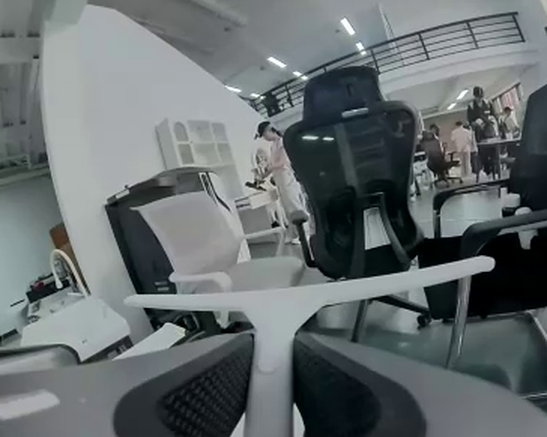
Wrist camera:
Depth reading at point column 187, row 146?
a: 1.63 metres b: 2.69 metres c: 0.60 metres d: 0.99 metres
b
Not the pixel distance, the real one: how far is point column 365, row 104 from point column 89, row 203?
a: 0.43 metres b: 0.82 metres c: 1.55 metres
c
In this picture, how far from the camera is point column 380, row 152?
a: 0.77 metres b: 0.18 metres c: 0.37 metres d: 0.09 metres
a
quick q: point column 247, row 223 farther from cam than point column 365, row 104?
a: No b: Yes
b
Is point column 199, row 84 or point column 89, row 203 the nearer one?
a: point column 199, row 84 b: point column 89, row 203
b
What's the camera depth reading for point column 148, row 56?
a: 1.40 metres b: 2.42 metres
b
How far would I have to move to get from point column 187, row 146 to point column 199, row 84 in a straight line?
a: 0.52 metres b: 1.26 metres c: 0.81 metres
b
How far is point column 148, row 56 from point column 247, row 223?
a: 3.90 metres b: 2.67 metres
b
